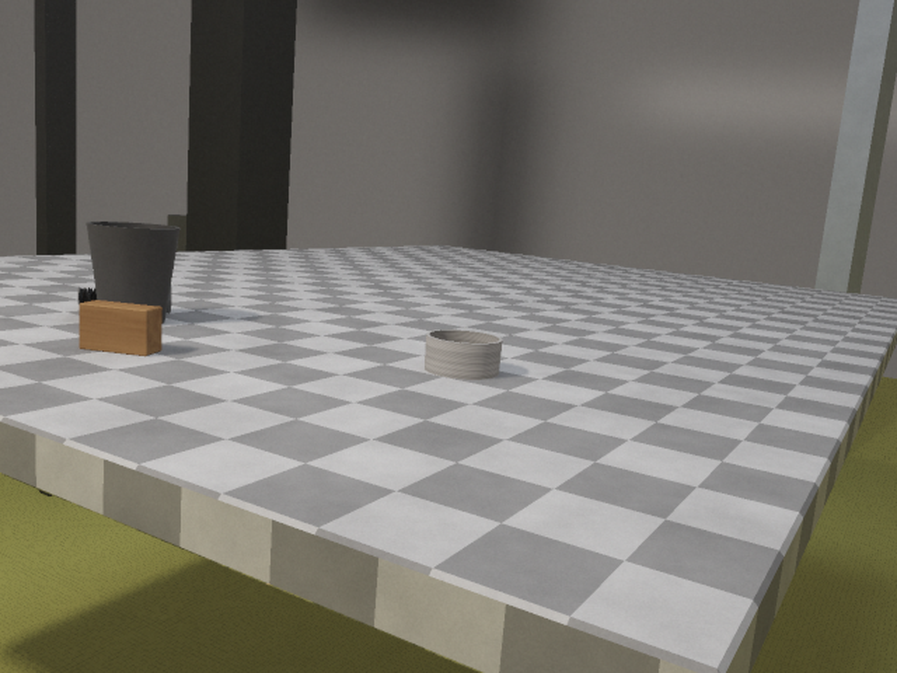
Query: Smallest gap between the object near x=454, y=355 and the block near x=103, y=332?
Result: 18 cm
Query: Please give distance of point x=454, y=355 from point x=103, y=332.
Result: 24 cm
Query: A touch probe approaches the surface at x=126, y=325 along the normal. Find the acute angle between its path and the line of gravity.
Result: 90°
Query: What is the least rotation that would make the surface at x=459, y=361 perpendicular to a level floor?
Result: 1°
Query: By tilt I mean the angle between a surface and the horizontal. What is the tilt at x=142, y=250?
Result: 82°
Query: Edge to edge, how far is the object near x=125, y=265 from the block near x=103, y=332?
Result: 7 cm
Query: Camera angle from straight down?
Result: 80°
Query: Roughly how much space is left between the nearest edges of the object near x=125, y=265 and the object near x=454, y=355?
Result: 23 cm
